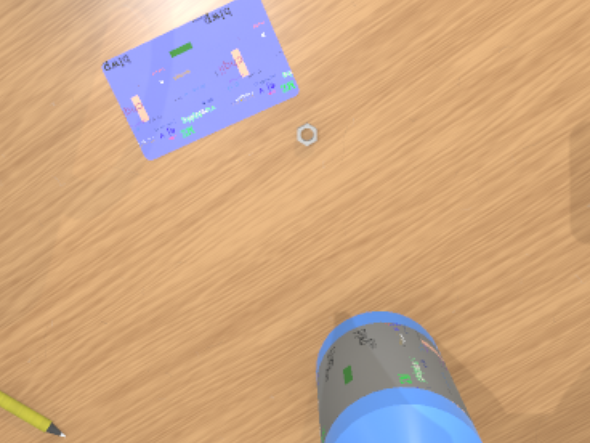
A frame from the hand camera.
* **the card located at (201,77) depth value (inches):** 13.2
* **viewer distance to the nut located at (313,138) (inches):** 13.3
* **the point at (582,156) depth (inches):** 13.6
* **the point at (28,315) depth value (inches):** 14.5
